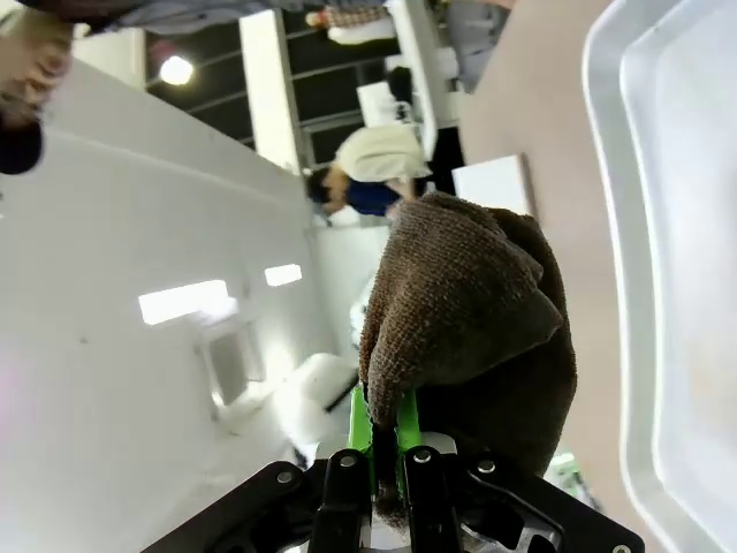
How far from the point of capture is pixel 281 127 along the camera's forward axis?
5174 millimetres

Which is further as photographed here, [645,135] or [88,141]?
[88,141]

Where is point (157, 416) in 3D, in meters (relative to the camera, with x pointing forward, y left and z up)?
(2.132, 1.217, -0.758)

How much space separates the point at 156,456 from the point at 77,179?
157.5 centimetres

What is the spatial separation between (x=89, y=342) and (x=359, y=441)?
2157 millimetres

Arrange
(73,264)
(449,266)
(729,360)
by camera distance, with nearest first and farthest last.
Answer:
(449,266), (729,360), (73,264)

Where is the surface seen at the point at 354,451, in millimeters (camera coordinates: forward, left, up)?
(103, 4, -43)

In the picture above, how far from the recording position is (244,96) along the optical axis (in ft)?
16.65

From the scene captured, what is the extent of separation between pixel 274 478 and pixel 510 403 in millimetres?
83

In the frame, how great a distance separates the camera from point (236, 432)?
9.661 ft

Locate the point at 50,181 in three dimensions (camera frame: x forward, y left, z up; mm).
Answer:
(1596, 1557, 503)

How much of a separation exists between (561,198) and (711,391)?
28.6 centimetres

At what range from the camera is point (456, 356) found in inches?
4.85

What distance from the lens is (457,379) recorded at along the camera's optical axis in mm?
127

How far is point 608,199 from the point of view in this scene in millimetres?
268

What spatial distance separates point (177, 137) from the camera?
9.353 ft

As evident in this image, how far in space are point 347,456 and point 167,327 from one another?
2.65 m

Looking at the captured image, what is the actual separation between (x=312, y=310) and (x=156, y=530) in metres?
3.65

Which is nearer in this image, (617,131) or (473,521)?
(473,521)

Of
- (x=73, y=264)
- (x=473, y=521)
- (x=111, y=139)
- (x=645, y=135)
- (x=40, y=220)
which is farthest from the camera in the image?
(x=111, y=139)

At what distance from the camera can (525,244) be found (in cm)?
13.4

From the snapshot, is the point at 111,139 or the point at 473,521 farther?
the point at 111,139

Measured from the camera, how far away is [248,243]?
3.81 metres
